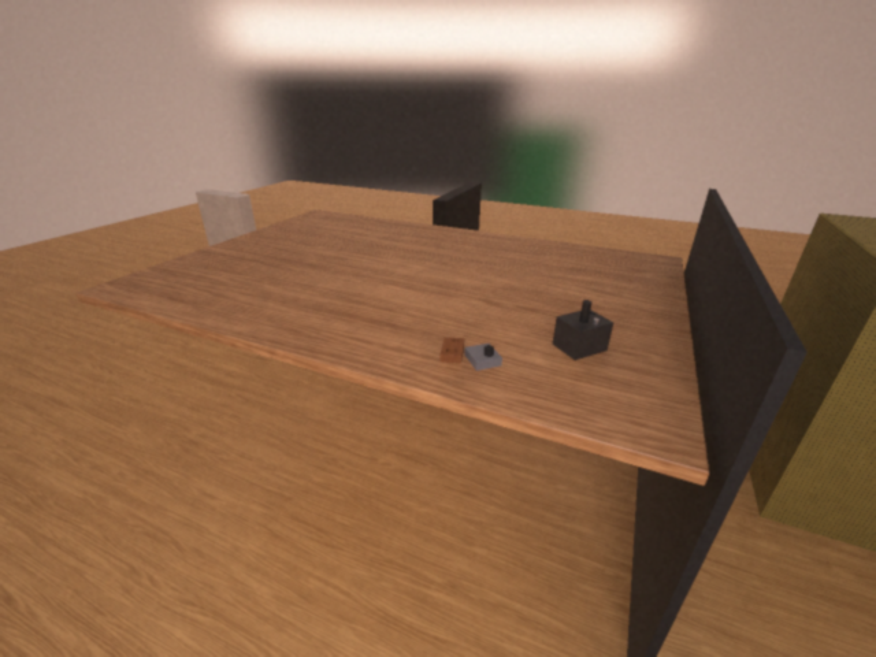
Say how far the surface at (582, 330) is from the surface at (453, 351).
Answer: 0.27 m
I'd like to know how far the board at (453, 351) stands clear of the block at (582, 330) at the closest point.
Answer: 0.20 m
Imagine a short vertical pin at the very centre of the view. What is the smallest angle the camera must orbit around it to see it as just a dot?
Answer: 61 degrees
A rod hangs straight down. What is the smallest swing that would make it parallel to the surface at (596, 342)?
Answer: 0 degrees
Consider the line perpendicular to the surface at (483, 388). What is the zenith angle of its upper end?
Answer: 0 degrees
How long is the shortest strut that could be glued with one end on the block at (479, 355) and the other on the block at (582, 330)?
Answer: 0.15 m
